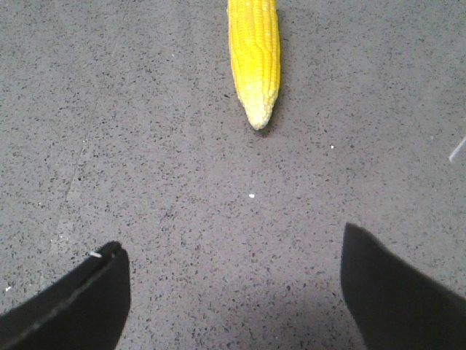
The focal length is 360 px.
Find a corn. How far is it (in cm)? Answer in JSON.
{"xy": [255, 59], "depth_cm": 32.0}
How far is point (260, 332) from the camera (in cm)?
23.7
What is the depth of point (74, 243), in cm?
26.9
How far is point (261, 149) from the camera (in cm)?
31.6
